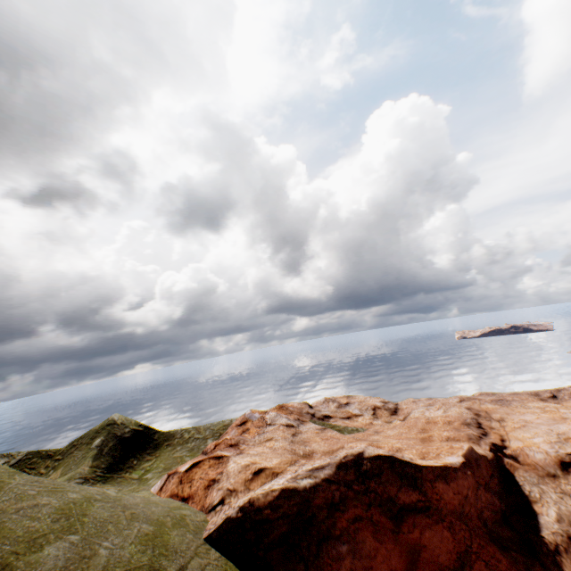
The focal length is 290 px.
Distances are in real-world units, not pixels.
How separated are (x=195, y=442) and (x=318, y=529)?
19.0 m

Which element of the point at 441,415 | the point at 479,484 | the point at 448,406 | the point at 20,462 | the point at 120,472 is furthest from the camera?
the point at 448,406

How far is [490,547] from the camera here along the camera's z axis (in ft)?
51.5

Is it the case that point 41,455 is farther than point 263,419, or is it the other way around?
point 41,455

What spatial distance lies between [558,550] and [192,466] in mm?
23545

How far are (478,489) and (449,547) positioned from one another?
20.0 ft

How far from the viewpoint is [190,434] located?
30.7 meters

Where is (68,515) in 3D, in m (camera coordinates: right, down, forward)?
(-8.59, 9.08, 11.29)

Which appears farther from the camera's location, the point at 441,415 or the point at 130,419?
the point at 441,415

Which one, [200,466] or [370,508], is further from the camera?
[200,466]

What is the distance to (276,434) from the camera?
80.1 feet

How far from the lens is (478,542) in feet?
51.7

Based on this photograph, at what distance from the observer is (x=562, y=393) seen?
45938 mm

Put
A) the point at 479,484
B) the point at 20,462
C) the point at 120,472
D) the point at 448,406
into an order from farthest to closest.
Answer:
the point at 448,406 > the point at 20,462 > the point at 120,472 > the point at 479,484

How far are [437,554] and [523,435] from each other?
74.5 feet

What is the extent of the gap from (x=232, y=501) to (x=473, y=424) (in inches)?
1143

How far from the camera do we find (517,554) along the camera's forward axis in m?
16.7

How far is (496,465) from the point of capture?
2478cm

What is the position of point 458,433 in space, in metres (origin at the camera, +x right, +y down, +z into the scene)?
(16.97, 14.51, 28.06)

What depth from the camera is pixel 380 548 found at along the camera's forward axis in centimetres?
1452

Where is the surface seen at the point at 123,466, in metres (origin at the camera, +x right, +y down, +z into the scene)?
(-15.05, 16.79, 26.53)

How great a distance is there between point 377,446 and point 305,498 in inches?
370

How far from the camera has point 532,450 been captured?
27.6 metres
